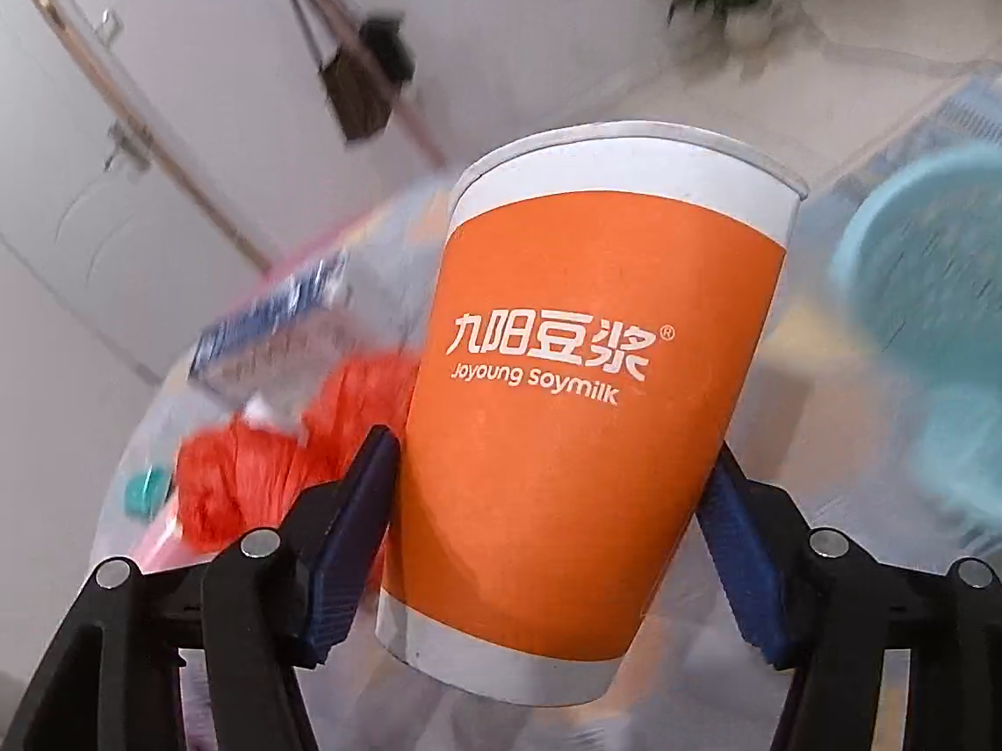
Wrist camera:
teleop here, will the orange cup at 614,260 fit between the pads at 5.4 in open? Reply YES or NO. YES
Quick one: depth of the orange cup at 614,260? approx. 9.1 cm
